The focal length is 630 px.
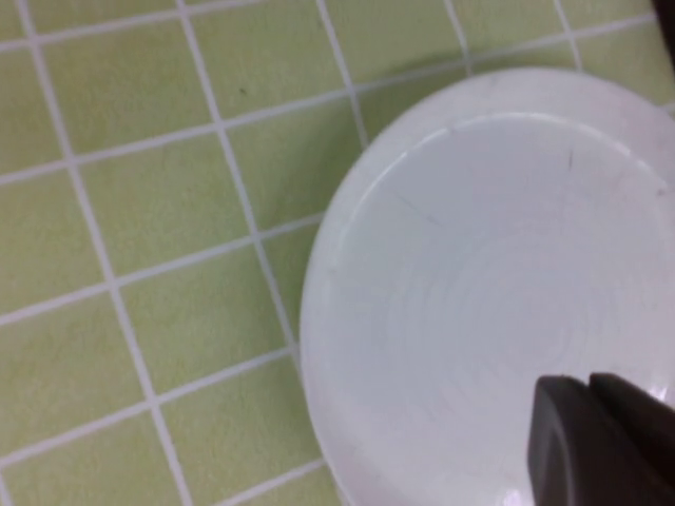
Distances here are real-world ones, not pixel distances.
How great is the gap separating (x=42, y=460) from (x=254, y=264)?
0.10m

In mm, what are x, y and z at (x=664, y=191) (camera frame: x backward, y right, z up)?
(-271, 140, 30)

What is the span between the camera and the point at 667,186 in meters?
0.27

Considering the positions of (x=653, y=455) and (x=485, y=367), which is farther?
(x=485, y=367)

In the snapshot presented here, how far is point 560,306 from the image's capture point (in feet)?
0.85

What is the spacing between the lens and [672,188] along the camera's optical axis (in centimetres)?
27.4

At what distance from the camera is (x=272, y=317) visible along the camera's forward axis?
23.6cm

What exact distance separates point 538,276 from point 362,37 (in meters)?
0.12

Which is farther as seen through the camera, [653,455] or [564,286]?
[564,286]

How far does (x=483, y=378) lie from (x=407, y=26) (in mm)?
143

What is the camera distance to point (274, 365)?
0.770ft

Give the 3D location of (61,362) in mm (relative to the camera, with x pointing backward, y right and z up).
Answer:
(-218, -92, -34)

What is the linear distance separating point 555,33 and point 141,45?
0.17m

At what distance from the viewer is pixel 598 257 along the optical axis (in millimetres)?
264

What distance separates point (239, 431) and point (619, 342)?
0.514ft

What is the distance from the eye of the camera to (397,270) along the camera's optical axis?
243 mm

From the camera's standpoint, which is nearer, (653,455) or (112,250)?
(653,455)

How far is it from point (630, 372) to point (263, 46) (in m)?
0.20

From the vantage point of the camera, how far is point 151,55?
234mm

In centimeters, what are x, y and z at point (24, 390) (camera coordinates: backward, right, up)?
(-21.5, -10.3, -4.3)

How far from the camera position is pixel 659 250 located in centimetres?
26.9
